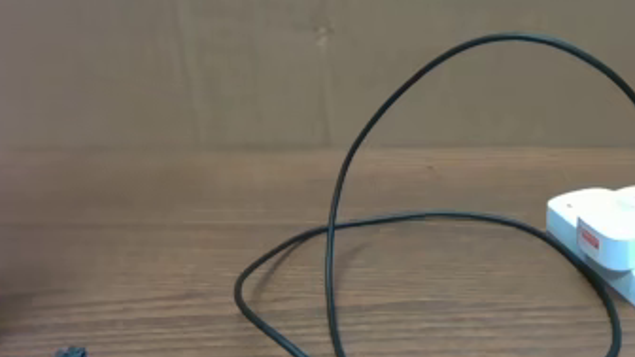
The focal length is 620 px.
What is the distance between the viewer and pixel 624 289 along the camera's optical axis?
365mm

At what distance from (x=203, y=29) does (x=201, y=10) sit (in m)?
0.019

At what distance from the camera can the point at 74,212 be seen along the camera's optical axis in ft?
1.963

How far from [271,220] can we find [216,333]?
142mm

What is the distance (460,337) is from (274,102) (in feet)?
1.199

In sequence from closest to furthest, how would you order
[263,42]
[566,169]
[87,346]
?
[87,346], [566,169], [263,42]

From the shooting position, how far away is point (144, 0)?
2.128ft

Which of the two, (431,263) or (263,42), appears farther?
(263,42)

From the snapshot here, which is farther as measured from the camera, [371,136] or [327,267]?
[371,136]

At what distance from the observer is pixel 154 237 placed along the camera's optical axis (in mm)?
532

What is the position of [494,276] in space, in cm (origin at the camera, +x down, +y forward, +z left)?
(6.8, 41.3, -12.3)

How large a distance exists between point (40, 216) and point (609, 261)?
1.608 ft

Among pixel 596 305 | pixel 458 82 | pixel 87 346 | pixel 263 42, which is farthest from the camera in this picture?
pixel 263 42

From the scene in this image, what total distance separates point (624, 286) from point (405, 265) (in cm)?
15.2

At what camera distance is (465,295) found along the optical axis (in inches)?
15.72

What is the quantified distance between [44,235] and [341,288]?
0.281m

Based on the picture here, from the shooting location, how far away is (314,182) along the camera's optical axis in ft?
1.932

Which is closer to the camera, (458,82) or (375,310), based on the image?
(375,310)

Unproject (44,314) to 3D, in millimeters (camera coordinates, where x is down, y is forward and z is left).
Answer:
(93, 456, 184)

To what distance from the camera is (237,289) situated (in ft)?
1.433

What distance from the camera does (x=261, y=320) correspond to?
0.399 m

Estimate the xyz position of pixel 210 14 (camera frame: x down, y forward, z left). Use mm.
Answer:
(-164, 635, 103)

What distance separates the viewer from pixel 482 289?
403mm
